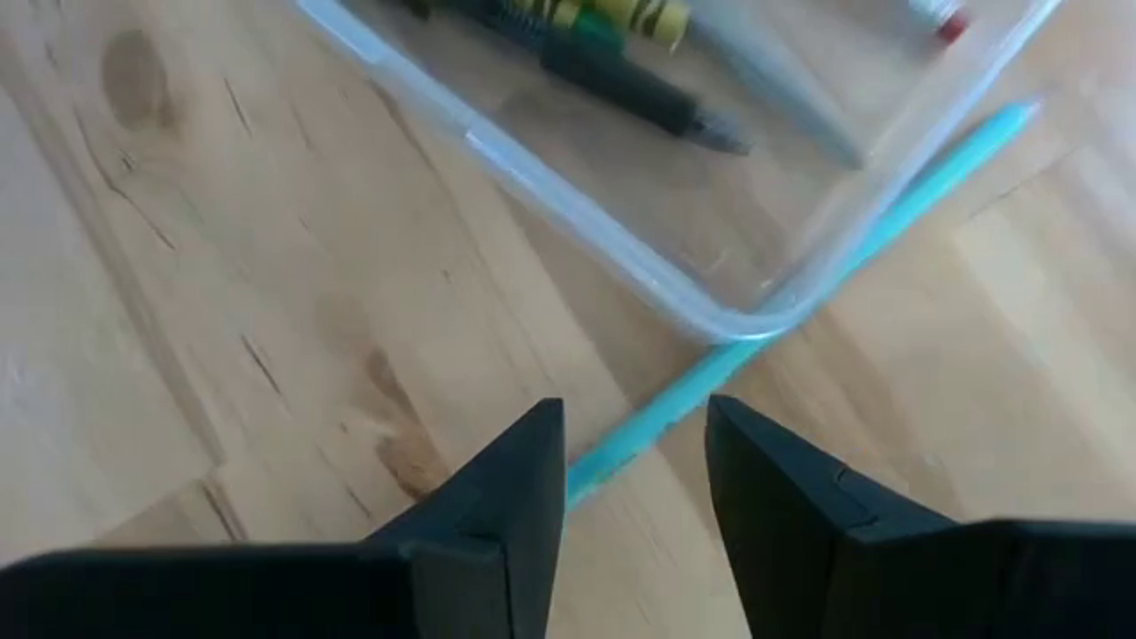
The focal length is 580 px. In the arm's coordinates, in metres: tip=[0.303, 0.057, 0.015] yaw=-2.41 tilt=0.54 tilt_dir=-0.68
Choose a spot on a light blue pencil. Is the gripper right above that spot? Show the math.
Light blue pencil: pixel (641, 432)
Where the gripper would land: (633, 423)
Offset right in the picture ≈ 0.001 m
Offset up in the picture ≈ -0.001 m
Picture right, in the arm's axes = (cos(yaw), sin(yaw)) = (cos(-2.41), sin(-2.41)) = (-0.744, -0.668)
Picture up, in the arm's axes = (-sin(yaw), cos(yaw)) = (0.668, -0.744)
Move = offset right × picture right + offset up × picture up = 0.001 × (-0.744, -0.668) + (-0.001) × (0.668, -0.744) = (-0.001, 0.000) m
Target = tip + move = (0.303, 0.057) + (-0.001, 0.000) = (0.302, 0.057) m
Distance to move = √((-0.001)² + 0.000²) = 0.001 m
Lined up (within 0.02 m)? 0.001 < 0.02, so yes
